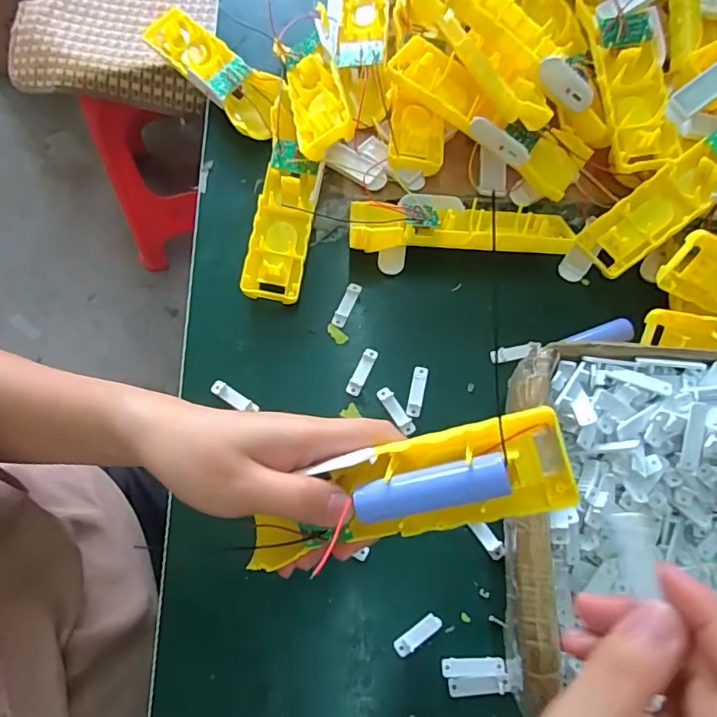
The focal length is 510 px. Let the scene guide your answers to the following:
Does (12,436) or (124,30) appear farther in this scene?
(124,30)

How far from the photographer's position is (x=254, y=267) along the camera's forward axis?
0.39m

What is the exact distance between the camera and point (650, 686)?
150 millimetres

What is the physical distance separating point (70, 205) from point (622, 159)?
4.248 ft

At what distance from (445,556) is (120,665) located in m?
0.24

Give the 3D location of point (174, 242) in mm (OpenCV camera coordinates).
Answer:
(-414, -251, 1149)

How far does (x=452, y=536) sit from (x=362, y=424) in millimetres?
136

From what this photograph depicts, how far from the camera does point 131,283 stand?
120.4 cm

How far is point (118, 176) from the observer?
1.06 m

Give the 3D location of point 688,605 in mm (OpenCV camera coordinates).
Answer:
(103, 78, 159)

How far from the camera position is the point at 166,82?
87.3 centimetres

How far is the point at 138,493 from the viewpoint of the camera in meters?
0.42

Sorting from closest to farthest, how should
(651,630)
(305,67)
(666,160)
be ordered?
(651,630), (666,160), (305,67)

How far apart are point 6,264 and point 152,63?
2.108 ft

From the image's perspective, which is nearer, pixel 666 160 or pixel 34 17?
pixel 666 160

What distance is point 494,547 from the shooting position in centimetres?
32.6

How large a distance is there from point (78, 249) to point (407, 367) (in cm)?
114.5

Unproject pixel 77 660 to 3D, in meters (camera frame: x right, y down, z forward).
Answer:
(-0.177, 0.191, 0.302)

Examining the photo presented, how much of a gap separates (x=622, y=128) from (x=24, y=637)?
52.5 centimetres

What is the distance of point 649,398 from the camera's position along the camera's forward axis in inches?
11.75

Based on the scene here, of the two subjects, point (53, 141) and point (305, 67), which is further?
point (53, 141)

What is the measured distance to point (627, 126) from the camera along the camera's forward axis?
40.2 cm

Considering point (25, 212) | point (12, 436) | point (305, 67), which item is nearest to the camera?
point (12, 436)
